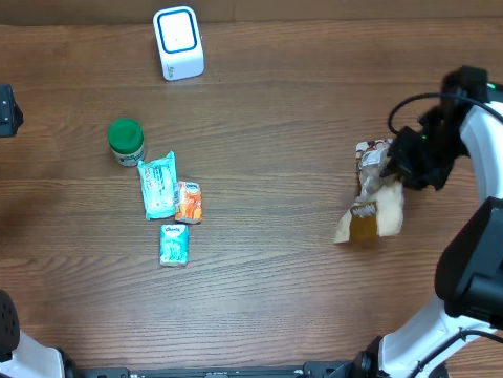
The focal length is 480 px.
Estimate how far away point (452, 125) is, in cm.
65.3
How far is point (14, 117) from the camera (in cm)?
60.5
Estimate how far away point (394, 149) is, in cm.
76.3
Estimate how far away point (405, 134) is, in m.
0.777
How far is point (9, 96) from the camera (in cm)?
60.6
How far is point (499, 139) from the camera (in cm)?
53.8
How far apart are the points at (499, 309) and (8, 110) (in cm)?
59.8
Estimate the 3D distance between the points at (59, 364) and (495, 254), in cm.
55.7
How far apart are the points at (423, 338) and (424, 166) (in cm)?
27.9
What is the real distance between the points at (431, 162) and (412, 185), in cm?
6.7
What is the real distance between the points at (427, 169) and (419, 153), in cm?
3.1
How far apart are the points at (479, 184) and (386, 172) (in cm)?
25.9
